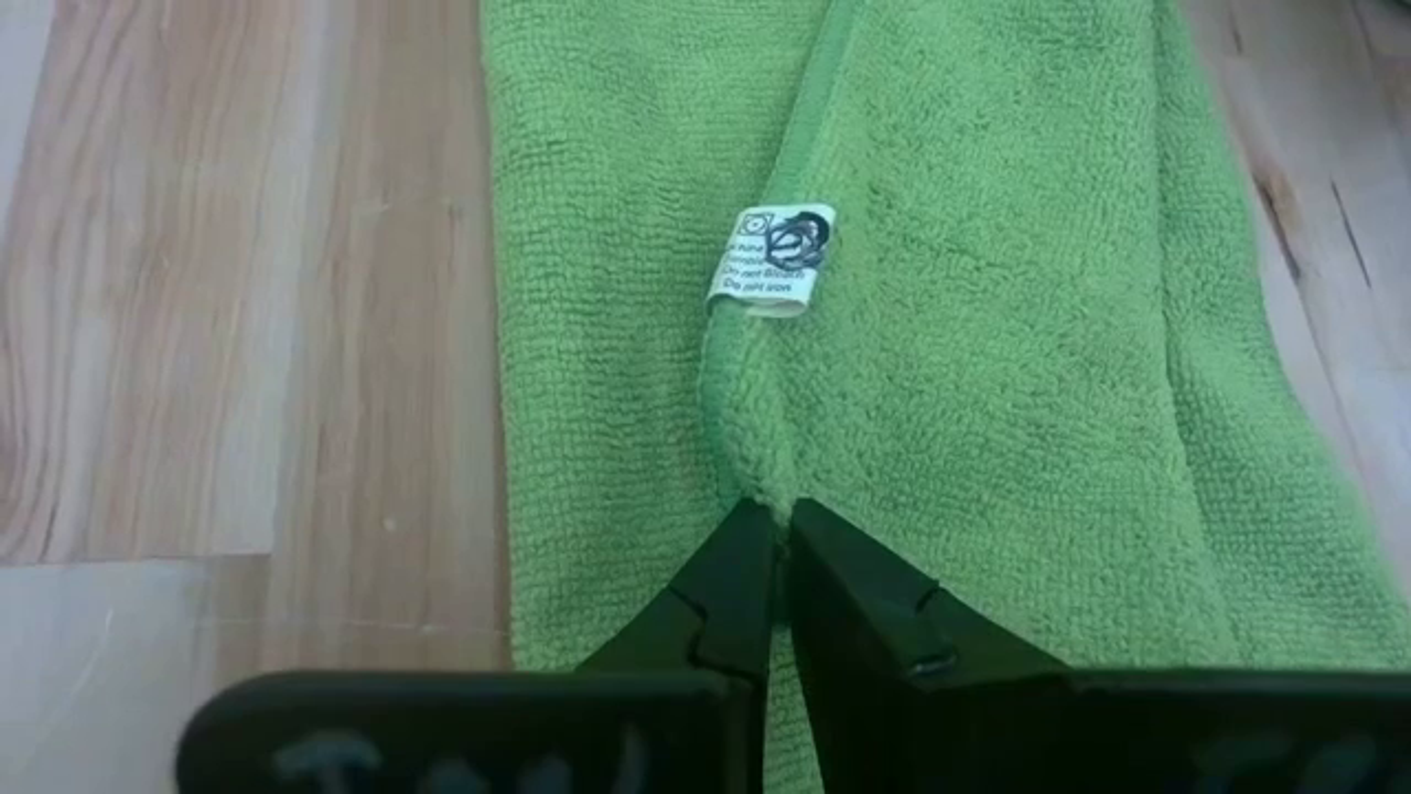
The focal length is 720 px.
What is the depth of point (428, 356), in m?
0.120
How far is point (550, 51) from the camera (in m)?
0.136
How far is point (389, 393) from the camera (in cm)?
11.7
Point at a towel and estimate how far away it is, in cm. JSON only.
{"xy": [1017, 395], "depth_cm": 13.3}
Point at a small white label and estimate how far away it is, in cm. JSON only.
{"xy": [777, 250], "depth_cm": 12.6}
